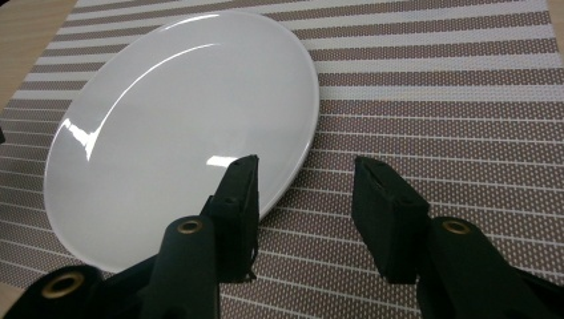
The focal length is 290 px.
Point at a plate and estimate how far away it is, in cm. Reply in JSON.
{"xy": [200, 99], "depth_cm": 21.7}
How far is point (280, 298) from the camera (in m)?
0.145
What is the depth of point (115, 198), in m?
0.195
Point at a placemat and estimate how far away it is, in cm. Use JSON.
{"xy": [440, 75], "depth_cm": 17.6}
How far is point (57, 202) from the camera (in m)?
0.190
